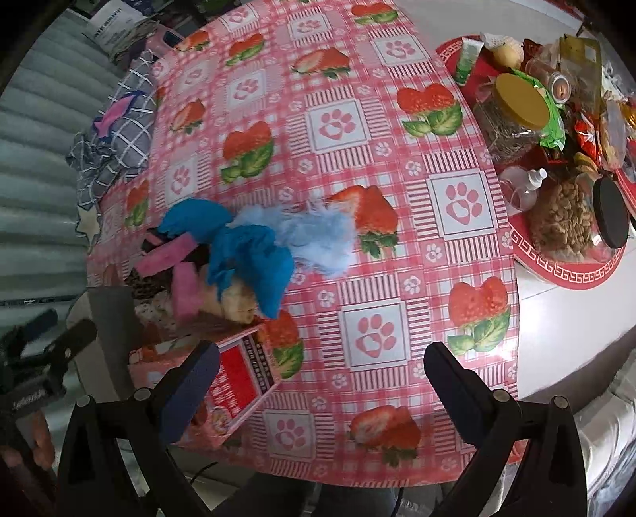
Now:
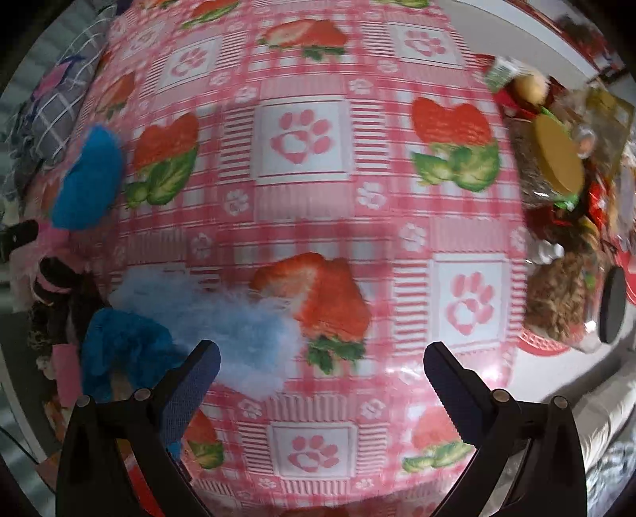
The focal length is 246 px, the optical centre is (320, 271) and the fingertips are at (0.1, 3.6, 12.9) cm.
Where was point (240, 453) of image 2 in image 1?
[317, 349]
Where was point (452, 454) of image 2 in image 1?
[488, 336]
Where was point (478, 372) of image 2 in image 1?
[485, 253]
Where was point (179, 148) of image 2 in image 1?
[259, 142]
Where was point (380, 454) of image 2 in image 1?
[427, 331]
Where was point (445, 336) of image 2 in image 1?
[451, 226]
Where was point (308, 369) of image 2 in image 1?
[363, 256]
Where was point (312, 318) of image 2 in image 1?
[361, 222]
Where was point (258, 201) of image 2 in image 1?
[319, 163]
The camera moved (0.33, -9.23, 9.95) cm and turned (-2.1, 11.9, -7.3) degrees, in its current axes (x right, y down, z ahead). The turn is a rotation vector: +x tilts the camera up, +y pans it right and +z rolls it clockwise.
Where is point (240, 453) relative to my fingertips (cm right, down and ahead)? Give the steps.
Same point in image 1: (317, 349)
Lens distortion: too large to triangulate
Depth: about 17.0 cm
Right of the camera: about -7.3 cm
Down from the camera: about 16.6 cm
From the fingertips = (right, down, depth) - fingertips = (-7.3, 16.6, 17.0) - (0.1, 3.6, 12.9) = (-7.4, 13.0, 4.1) cm
Between the fingers? no
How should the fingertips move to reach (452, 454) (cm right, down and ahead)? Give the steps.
Same point in image 1: (488, 336)
Lens distortion: too large to triangulate
Depth: about 16.3 cm
Right of the camera: about 12.9 cm
Down from the camera: about 17.8 cm
From the fingertips = (right, down, depth) - fingertips = (12.9, 17.8, 16.3) - (0.1, 3.6, 12.9) = (12.8, 14.2, 3.4) cm
Between the fingers? no
